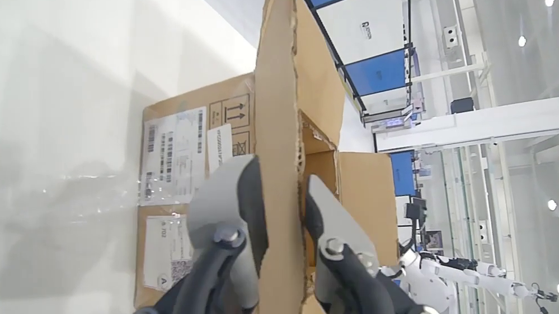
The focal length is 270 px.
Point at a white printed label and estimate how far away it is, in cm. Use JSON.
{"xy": [173, 146], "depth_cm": 27.7}
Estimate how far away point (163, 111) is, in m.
0.295
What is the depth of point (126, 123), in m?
0.297
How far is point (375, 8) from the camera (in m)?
2.901
